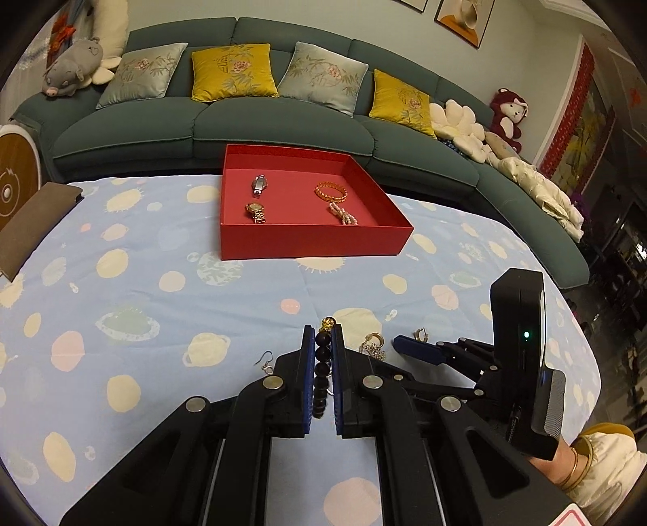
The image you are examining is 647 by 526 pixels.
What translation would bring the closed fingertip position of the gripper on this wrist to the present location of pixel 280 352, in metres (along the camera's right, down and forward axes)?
(-0.038, 0.035, 0.078)

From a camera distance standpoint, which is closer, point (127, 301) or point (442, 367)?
point (127, 301)

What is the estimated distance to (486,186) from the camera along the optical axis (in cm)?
110.1

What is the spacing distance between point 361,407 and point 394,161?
1059 millimetres

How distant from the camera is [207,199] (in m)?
0.327

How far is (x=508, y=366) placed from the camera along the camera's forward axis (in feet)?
0.333

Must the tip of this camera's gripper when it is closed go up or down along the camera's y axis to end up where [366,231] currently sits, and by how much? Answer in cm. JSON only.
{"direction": "up", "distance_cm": 8.3}

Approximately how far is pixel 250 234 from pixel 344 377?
198 millimetres

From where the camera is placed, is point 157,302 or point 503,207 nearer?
point 157,302

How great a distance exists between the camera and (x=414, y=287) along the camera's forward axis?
1.022ft

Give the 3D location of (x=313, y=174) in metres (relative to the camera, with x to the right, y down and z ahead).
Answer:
(-0.023, -0.188, 0.459)

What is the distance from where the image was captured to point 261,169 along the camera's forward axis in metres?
0.425

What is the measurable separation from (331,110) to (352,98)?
186mm

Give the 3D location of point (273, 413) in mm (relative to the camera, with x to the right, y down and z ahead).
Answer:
(-16, 44, 67)

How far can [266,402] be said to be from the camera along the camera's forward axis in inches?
2.69

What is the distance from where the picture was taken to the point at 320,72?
96.5 centimetres

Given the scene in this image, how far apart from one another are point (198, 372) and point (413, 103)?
155.7 centimetres

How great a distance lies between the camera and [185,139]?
696 millimetres

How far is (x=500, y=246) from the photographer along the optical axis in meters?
0.505

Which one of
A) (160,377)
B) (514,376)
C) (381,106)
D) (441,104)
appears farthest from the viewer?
(441,104)

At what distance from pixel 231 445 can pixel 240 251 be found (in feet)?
0.754

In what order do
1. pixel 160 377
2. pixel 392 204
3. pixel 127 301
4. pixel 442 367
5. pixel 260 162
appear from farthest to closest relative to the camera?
pixel 260 162 → pixel 392 204 → pixel 442 367 → pixel 127 301 → pixel 160 377

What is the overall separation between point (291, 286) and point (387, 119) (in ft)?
4.163

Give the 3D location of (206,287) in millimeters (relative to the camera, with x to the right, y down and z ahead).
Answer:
(-119, 15, 232)

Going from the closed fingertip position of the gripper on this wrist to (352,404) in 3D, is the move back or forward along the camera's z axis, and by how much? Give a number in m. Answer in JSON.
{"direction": "back", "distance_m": 0.060}

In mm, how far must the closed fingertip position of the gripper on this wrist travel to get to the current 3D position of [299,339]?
98

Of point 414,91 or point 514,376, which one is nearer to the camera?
point 514,376
